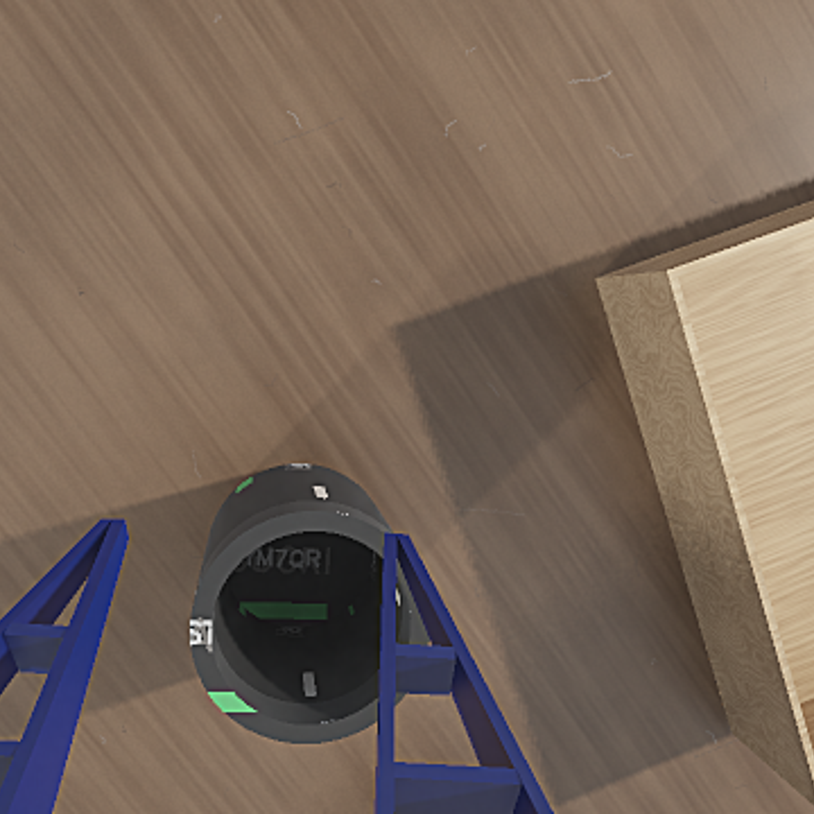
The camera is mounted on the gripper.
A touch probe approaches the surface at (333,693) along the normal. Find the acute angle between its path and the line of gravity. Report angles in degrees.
Around 90°

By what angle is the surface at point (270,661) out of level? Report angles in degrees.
Around 90°

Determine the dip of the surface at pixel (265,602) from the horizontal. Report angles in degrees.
Around 1°

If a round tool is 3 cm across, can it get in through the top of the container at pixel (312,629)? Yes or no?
Yes

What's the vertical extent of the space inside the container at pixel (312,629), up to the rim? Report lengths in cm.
Around 7 cm

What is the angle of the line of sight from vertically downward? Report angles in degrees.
Around 12°

